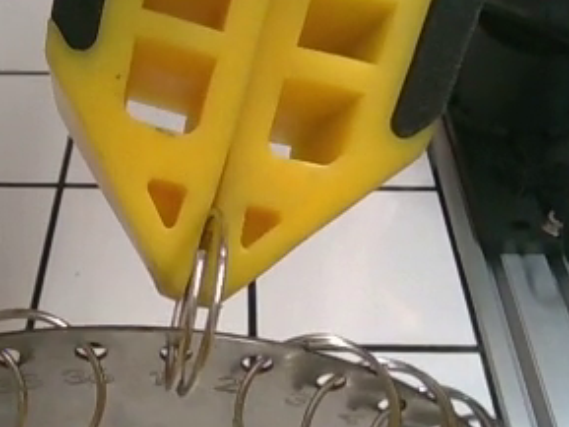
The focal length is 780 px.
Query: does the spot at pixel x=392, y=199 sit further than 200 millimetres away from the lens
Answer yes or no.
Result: yes
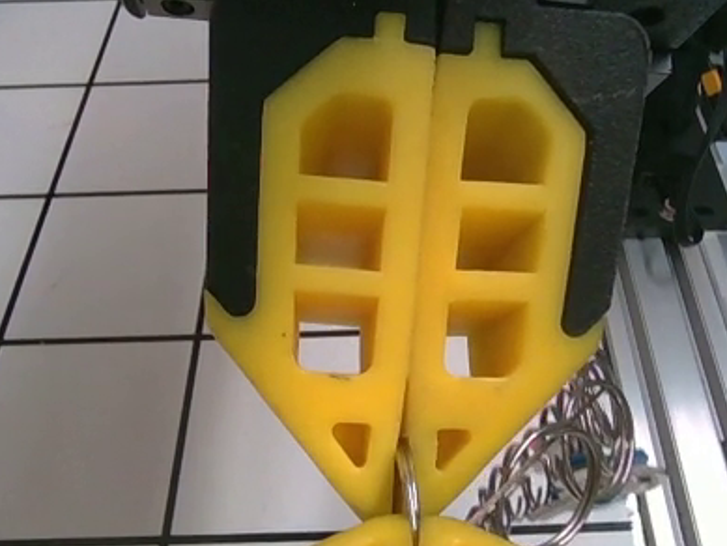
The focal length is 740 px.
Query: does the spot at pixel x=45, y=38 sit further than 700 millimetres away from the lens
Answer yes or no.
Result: no
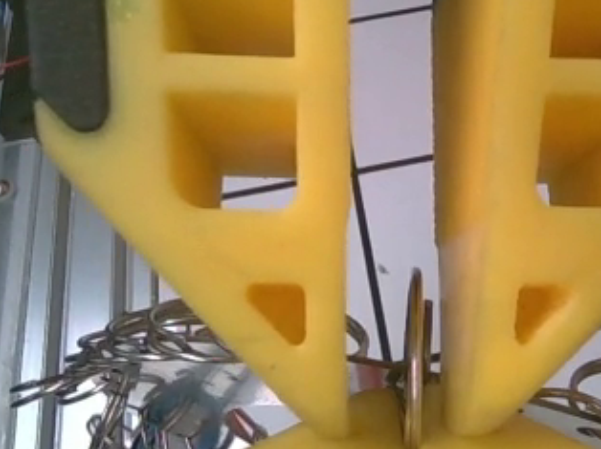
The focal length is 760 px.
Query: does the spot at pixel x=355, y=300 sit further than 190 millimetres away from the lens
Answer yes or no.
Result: yes
